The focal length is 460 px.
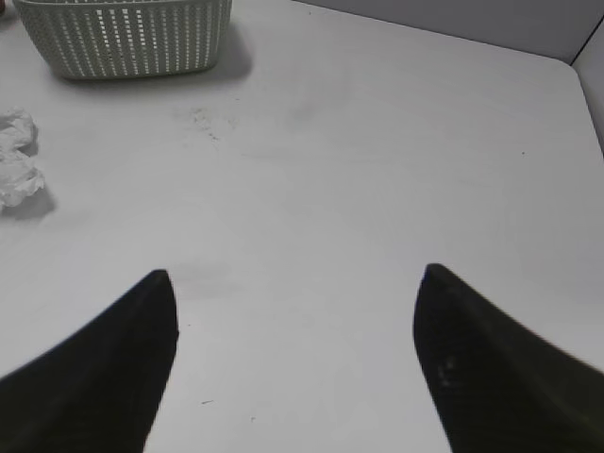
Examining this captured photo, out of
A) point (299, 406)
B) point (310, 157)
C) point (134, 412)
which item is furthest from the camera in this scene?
point (310, 157)

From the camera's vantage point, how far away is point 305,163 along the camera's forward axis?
0.45m

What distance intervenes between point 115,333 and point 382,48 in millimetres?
566

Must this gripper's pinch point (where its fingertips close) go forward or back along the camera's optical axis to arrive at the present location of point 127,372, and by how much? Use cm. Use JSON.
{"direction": "back", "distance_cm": 3.1}

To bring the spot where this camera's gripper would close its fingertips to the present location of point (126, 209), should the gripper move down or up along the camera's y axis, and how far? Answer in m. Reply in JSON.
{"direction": "up", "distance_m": 0.025}

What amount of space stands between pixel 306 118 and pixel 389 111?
3.76 inches

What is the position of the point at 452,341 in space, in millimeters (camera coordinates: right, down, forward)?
(31, 28, 99)

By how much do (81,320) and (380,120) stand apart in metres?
0.34

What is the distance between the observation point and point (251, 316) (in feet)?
1.14

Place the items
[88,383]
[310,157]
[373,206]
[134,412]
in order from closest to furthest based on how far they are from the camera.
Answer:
[88,383], [134,412], [373,206], [310,157]

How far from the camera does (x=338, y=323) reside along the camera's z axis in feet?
1.15

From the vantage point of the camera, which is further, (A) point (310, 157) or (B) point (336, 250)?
(A) point (310, 157)

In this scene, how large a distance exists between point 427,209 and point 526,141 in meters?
0.17

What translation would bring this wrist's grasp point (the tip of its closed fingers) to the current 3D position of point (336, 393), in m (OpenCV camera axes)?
(0.023, 0.100, 0.197)

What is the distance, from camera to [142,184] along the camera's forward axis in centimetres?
41.1

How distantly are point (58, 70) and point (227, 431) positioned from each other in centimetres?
38.2

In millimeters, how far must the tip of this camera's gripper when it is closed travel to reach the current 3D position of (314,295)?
245

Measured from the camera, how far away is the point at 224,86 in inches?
20.01

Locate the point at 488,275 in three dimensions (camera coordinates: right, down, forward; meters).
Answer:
(0.156, 0.056, 0.393)

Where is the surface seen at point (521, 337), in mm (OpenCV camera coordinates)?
(40, 23, 85)

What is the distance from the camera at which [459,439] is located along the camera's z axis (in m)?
0.10

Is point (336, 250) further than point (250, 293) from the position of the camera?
Yes

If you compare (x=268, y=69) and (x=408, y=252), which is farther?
(x=268, y=69)

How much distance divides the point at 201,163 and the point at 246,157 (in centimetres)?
4.3

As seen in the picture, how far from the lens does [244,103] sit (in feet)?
1.62

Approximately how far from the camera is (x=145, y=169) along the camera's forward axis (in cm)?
42.2

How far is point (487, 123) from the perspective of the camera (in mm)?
520
